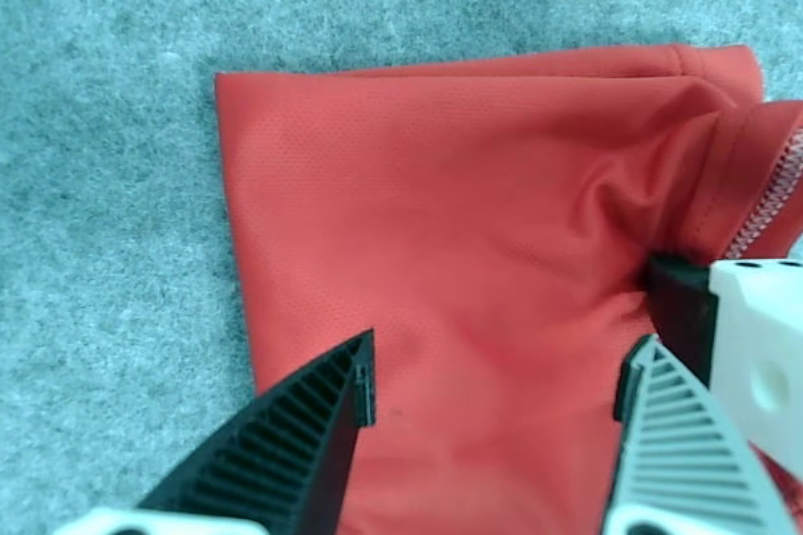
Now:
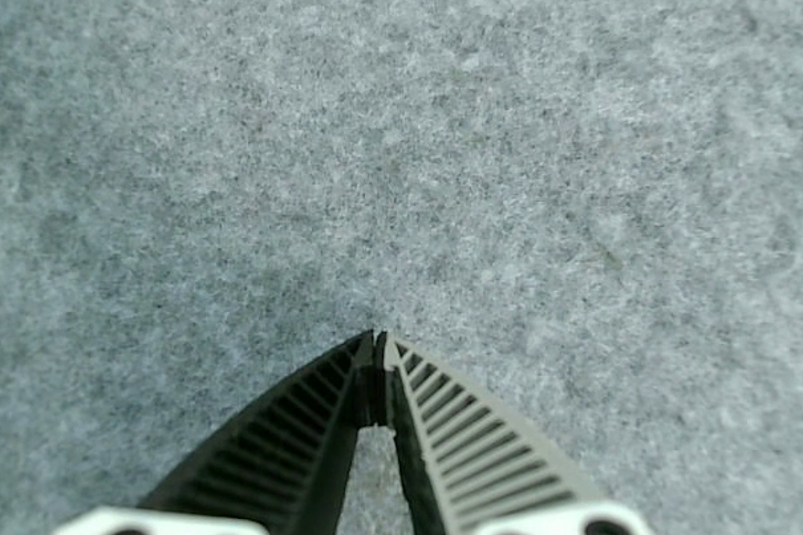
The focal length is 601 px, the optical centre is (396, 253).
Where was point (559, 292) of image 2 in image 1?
out of view
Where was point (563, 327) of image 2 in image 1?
out of view
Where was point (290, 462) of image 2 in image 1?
on the gripper
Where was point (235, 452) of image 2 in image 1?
on the gripper
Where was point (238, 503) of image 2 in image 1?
on the gripper
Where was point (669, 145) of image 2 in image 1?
hidden
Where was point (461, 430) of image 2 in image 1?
moved
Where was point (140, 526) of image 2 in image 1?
on the gripper
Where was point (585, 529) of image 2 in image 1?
on the gripper
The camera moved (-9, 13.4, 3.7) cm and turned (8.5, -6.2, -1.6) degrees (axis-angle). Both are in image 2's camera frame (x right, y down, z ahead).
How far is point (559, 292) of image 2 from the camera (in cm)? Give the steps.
Match in image 1: out of view, so can't triangulate
Depth by eye: about 14.7 cm
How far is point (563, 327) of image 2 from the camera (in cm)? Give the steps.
Match in image 1: out of view, so can't triangulate
Depth by eye: about 14.6 cm
